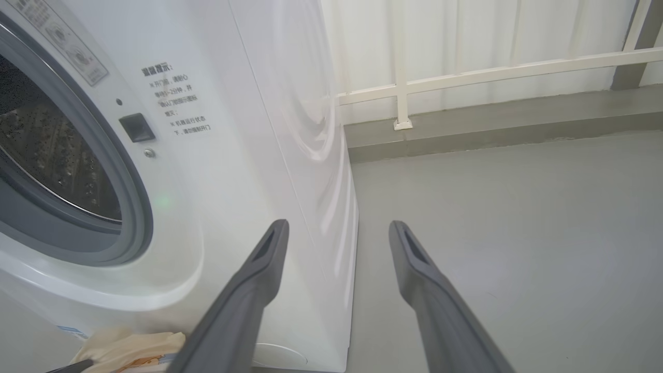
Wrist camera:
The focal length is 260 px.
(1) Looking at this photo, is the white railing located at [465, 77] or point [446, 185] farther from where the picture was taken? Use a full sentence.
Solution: Of the white railing located at [465, 77] and point [446, 185], the one with the larger depth is the white railing located at [465, 77].
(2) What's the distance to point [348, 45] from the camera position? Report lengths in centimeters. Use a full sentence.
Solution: The camera sees point [348, 45] at a depth of 99.8cm.
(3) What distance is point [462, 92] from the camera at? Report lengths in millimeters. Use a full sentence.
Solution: The z-distance from the camera to point [462, 92] is 1089mm.
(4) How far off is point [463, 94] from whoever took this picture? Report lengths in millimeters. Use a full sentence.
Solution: Along the camera's viewing axis, point [463, 94] is 1094mm out.
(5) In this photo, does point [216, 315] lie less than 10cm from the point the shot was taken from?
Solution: yes
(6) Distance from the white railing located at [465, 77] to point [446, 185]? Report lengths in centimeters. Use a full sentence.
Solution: The estimated distance from the white railing located at [465, 77] to point [446, 185] is 47.5cm.
